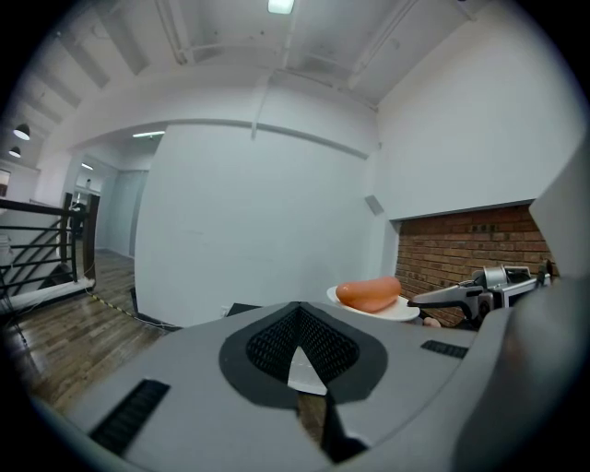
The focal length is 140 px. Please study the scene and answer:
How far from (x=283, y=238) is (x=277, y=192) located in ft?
1.29

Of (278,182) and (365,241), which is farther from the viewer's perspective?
(365,241)

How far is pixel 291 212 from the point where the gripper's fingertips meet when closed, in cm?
108.4

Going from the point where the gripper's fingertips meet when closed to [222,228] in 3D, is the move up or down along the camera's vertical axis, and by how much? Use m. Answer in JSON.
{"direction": "up", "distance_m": 0.107}

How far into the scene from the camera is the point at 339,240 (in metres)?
1.25

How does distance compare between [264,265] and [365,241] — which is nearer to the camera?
[264,265]

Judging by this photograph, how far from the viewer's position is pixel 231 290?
3.491ft

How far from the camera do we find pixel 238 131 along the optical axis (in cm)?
107.1

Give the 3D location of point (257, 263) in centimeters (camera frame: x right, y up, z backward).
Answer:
(-31.1, -23.4, -111.0)

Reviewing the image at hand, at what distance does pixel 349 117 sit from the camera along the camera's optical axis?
4.059 feet

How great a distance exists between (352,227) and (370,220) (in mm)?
232

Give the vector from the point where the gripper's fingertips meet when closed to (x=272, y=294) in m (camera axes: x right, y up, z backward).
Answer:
(-0.205, -0.458, -1.016)

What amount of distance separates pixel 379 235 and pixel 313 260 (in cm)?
69.7

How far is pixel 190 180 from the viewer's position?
1.00 m

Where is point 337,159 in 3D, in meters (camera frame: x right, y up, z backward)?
(0.423, 0.748, -1.261)

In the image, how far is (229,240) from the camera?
1.07m

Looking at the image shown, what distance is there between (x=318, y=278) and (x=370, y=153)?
141.2 centimetres

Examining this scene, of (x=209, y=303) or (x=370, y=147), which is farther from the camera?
(x=370, y=147)

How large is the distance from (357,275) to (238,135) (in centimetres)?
174.9

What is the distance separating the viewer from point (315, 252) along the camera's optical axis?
47.37 inches

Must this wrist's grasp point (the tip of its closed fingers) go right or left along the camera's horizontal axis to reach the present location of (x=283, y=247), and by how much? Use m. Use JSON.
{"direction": "left", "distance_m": 0.108}

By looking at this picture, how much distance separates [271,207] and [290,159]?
49.0 cm

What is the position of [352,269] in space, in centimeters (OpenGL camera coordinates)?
(55.4, -34.0, -127.5)

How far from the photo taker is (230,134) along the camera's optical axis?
105.6 cm

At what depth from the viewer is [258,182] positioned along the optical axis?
1113 mm
